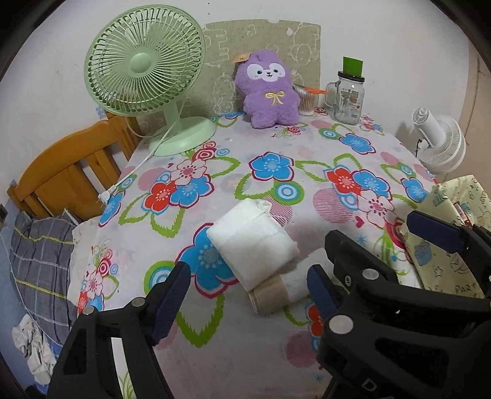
Q1. If the cotton-swab cup were moved slightly rightward in the frame, would it get farther from the green desk fan in the image?
A1. Yes.

Q2. If you stuck a marker halfway between the green desk fan and the cotton-swab cup, which side of the marker would the green desk fan be on, left or right?
A2. Left.

